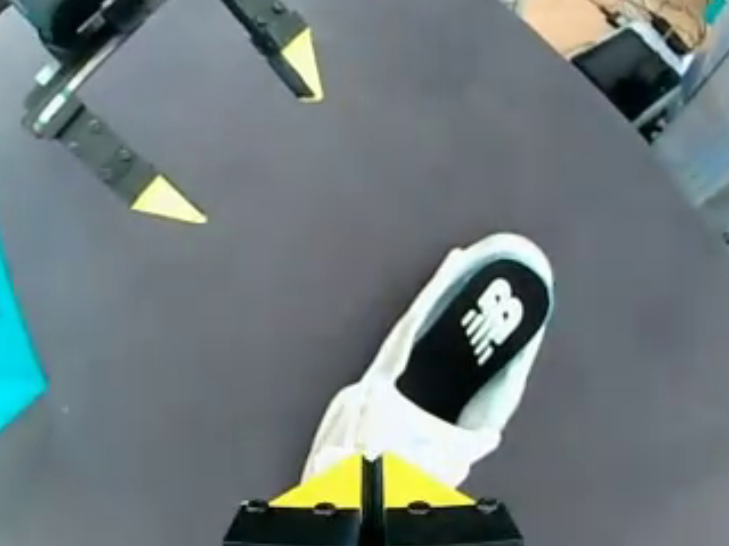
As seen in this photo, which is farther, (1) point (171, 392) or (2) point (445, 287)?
(1) point (171, 392)

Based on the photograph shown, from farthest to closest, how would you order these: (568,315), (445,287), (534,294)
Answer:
(568,315) → (445,287) → (534,294)

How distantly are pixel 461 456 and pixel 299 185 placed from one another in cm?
29.1

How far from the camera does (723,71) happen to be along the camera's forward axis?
55.8 centimetres

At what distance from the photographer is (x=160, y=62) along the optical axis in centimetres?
49.7

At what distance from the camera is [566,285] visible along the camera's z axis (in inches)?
15.75

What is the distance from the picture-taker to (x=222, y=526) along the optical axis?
366 mm

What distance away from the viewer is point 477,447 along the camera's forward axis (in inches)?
9.26

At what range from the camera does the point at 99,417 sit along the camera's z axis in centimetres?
39.6

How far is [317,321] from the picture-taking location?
40.7cm

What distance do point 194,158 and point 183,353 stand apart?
0.640 feet

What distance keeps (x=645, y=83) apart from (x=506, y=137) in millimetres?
774

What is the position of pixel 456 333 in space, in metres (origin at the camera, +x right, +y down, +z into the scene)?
(0.063, 0.041, 0.323)

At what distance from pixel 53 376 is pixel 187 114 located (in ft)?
1.013

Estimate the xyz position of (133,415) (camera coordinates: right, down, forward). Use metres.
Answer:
(-0.214, 0.131, 0.396)

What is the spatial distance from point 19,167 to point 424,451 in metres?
0.566

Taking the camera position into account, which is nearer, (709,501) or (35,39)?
(709,501)

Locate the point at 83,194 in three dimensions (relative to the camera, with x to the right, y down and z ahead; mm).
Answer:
(-308, -85, 459)

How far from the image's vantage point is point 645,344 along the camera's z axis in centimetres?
38.0

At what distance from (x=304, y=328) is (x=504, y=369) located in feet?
0.574

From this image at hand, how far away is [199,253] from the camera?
1.413ft

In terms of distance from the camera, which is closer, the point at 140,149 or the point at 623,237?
the point at 623,237

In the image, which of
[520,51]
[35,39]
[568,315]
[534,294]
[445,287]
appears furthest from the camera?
[35,39]
